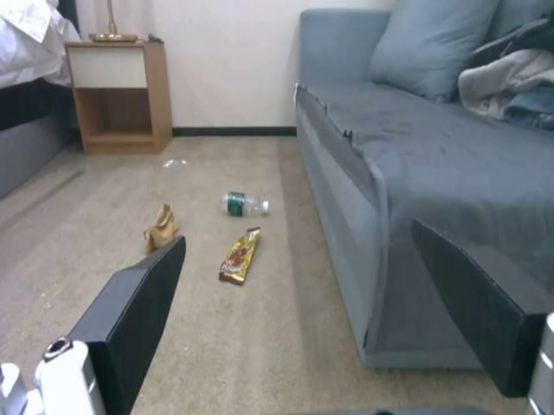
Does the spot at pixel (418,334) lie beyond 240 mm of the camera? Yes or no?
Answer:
yes
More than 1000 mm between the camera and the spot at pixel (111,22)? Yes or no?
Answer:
yes
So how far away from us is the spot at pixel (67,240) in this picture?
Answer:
about 904 mm
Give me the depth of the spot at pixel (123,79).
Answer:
about 1454 mm
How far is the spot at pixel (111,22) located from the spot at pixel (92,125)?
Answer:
about 436 mm
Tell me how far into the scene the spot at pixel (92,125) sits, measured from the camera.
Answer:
about 1592 mm
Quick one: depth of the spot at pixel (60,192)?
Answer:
about 1178 mm
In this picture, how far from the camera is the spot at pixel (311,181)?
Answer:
about 1030 mm
